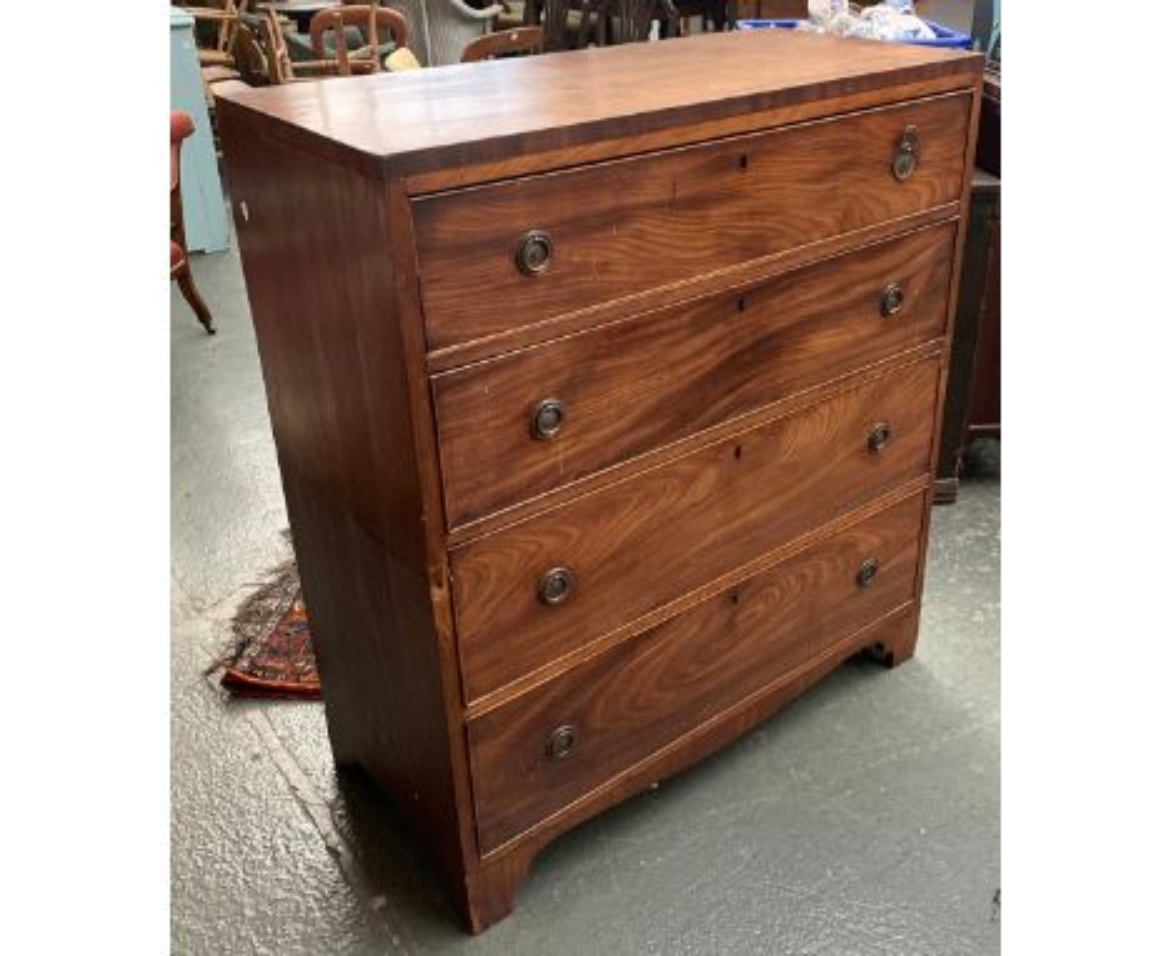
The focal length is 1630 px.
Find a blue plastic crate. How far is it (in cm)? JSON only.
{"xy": [937, 41], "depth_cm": 316.9}
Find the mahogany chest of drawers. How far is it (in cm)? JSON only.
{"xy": [601, 399], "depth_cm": 221.4}
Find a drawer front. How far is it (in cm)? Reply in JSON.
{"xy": [674, 213], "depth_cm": 217.2}
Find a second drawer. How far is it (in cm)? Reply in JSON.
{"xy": [679, 369], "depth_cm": 228.7}
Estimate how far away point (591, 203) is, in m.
2.081
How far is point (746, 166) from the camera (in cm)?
222.2
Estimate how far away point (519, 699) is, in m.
2.317
